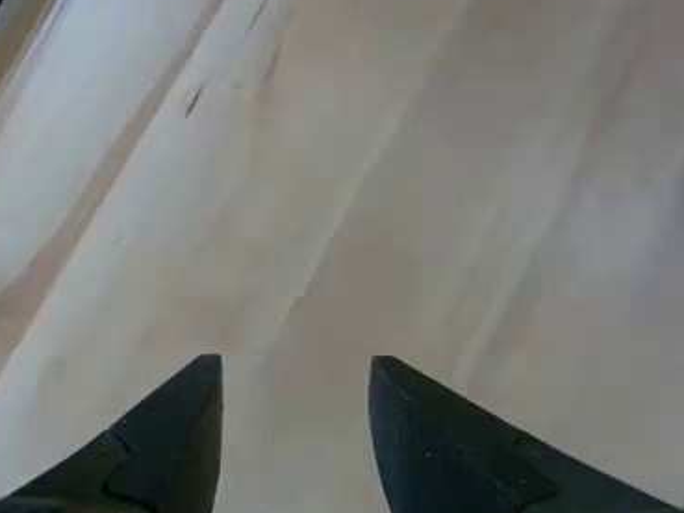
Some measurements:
How far is point (60, 326) from where the picture was taken?
Answer: 22.2 cm
Kindly provide the distance between point (443, 260) and point (557, 302).
Answer: 3.9 cm
How much distance separates the camera from point (610, 237)?
Answer: 21.8 cm
Give me the range from the camera to point (557, 302).
Answer: 21.5 cm
Give the depth of point (443, 260) relative to the camera.
Answer: 22.0 cm
